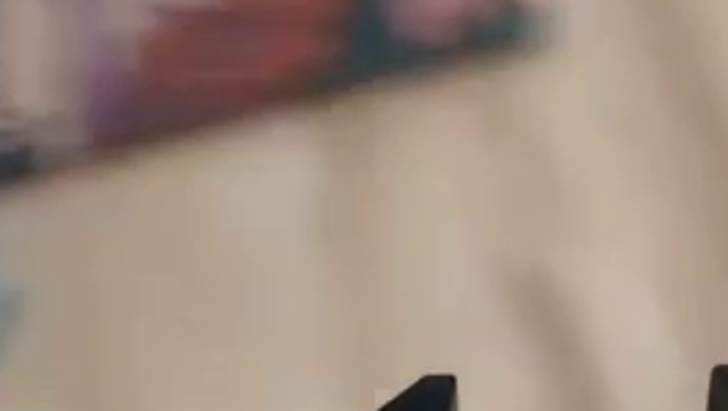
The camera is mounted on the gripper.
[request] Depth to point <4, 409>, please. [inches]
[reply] 11.4 inches.
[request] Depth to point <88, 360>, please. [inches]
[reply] 11.3 inches.
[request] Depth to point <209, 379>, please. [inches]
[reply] 10.8 inches.
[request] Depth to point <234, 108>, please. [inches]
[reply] 11.7 inches.
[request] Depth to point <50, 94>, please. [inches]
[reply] 12.5 inches.
